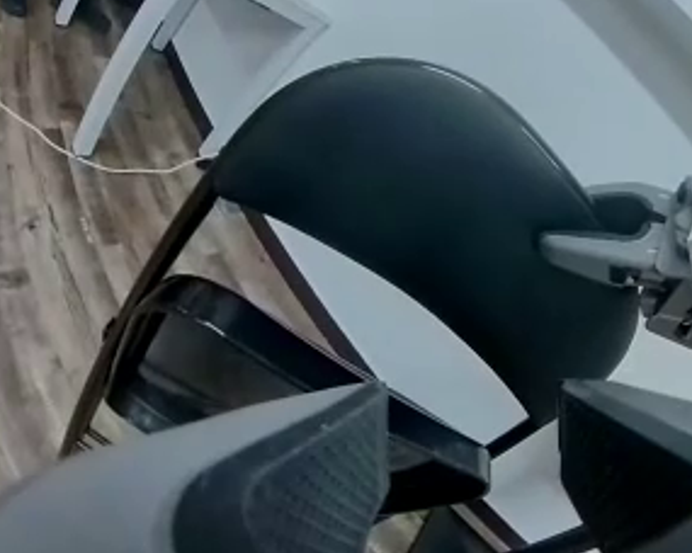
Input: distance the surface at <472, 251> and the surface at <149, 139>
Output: roughly 1.48m
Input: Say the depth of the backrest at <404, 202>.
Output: Somewhere near 0.29m.
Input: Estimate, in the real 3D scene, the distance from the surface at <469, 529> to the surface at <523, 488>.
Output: My estimate is 0.27m.
